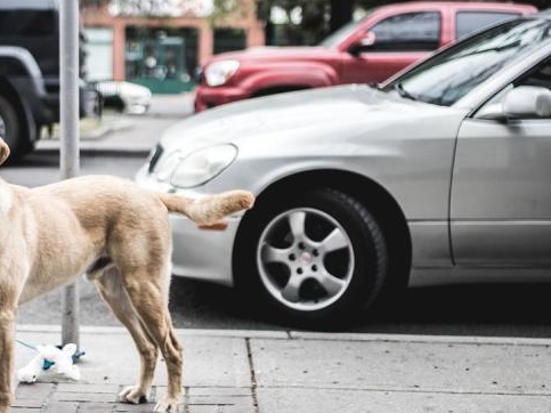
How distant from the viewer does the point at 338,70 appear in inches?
482

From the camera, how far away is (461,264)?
5.98 meters

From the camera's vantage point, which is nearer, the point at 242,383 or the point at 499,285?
the point at 242,383

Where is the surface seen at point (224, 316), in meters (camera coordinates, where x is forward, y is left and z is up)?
(6.28, 0.30, -0.64)

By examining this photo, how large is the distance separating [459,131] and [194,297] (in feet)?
6.45

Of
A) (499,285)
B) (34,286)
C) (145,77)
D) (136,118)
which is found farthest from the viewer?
(145,77)

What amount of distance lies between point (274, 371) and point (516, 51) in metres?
2.48

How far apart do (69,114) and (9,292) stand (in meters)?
1.23

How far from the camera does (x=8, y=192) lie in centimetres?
415

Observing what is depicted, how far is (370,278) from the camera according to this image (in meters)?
5.90

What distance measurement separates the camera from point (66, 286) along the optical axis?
16.2 ft

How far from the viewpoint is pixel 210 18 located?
4038cm

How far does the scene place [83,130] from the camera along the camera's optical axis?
56.5ft

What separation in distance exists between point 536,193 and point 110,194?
2.54m

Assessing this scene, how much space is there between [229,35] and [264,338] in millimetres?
48921

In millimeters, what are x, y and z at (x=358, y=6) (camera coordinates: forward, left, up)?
(26555, -2019, 4866)

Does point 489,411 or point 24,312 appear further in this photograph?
point 24,312

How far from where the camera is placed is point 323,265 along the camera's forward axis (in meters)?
5.92

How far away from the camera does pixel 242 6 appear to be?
129 feet

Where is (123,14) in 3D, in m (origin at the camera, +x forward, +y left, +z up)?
(44.98, 6.31, 8.00)

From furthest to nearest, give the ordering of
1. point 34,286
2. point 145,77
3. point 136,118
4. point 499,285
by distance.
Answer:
point 145,77, point 136,118, point 499,285, point 34,286

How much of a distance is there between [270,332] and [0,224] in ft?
6.93

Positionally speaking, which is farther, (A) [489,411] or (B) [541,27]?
(B) [541,27]
